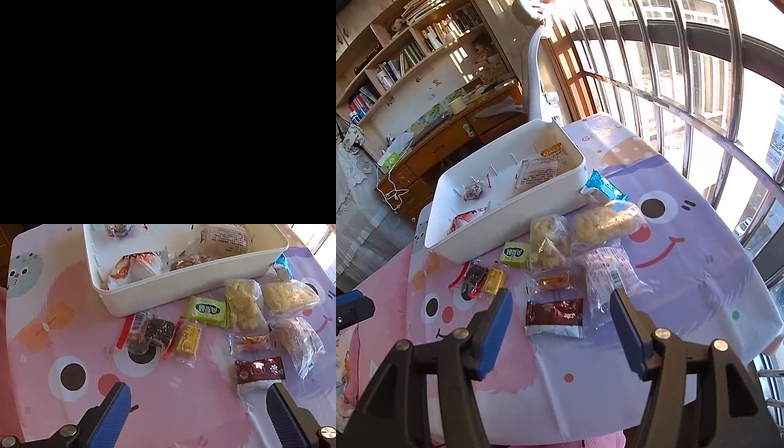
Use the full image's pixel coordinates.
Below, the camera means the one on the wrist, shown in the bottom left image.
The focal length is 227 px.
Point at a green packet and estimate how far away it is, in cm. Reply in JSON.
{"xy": [207, 311], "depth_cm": 34.4}
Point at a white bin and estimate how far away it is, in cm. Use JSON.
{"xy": [109, 299], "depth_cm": 27.2}
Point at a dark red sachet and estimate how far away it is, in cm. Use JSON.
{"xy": [258, 370], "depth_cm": 31.6}
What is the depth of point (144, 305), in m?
0.326
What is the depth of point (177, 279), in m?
0.296
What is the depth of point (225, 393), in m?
0.313
